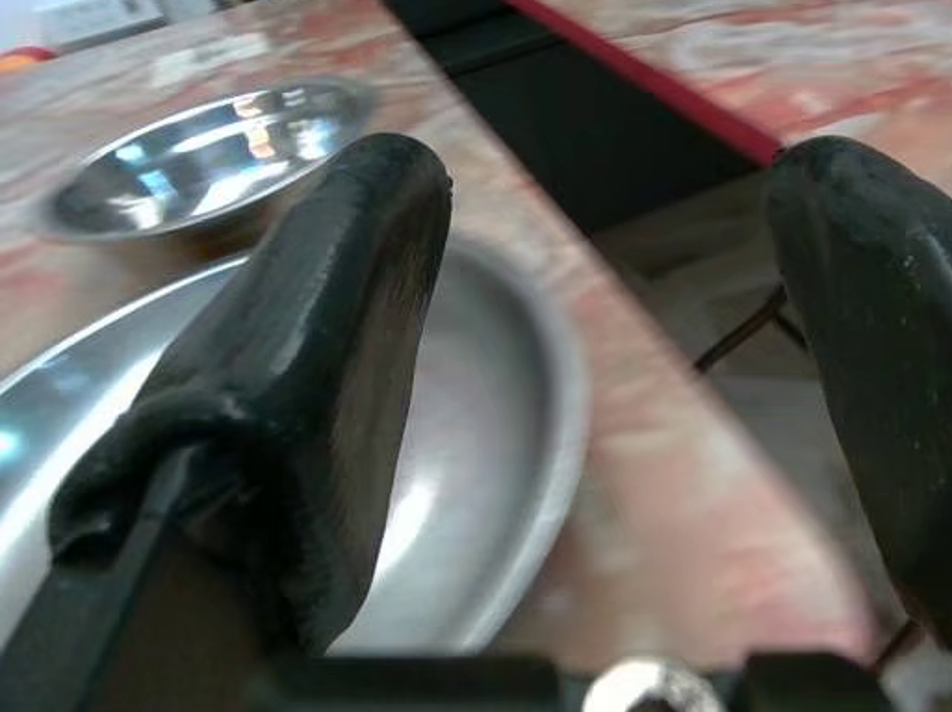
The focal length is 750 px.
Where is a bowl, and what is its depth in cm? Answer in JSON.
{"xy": [206, 160], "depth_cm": 35.2}
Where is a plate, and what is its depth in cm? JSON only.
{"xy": [464, 403], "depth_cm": 21.9}
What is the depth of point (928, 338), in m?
0.06
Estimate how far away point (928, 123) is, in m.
0.29
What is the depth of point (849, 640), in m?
0.15
